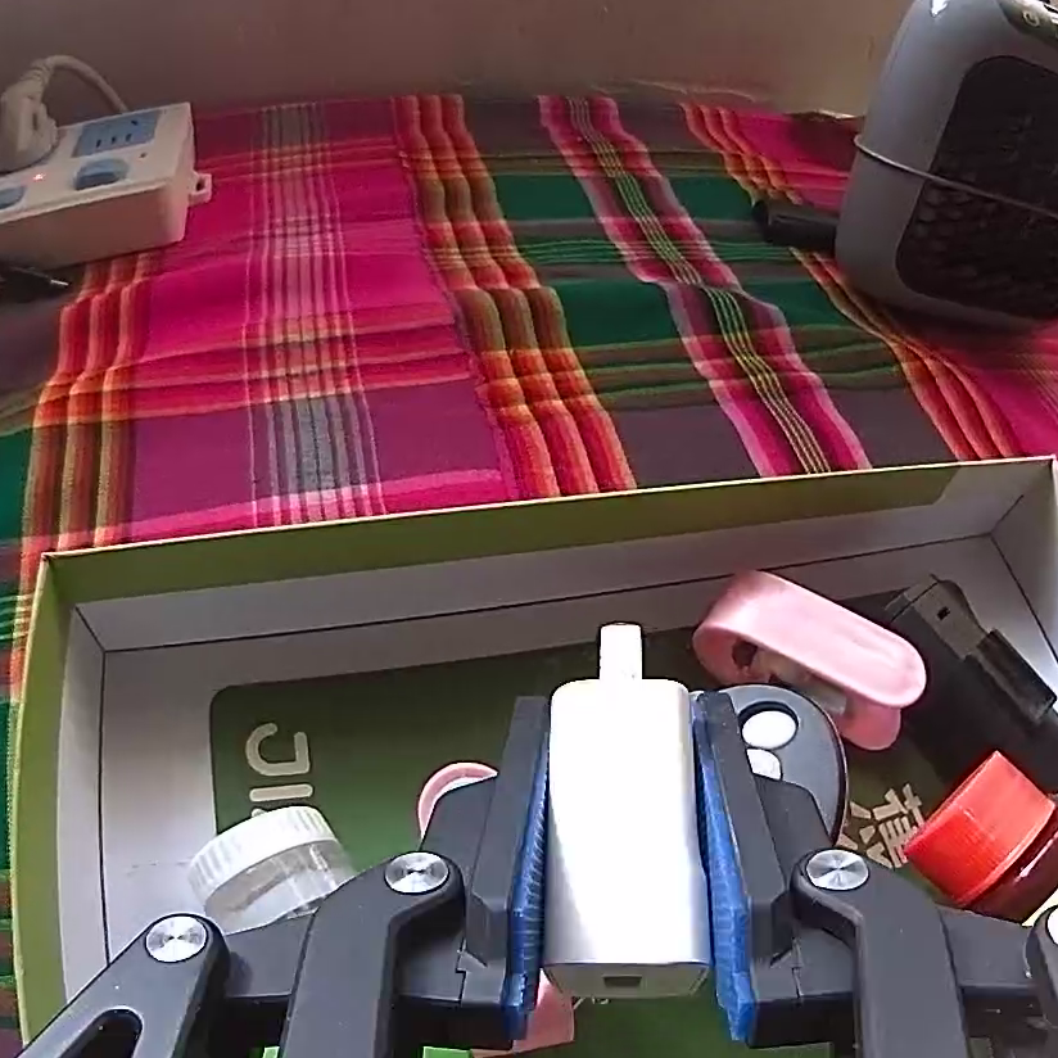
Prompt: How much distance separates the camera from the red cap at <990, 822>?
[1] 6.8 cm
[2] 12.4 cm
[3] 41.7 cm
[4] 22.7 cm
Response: 2

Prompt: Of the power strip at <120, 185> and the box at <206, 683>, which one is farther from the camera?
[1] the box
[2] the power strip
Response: 2

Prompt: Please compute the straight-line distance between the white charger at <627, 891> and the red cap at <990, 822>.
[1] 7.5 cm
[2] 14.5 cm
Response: 1

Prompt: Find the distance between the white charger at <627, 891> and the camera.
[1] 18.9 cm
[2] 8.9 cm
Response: 2

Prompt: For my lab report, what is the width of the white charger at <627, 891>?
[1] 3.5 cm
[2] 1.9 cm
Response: 2

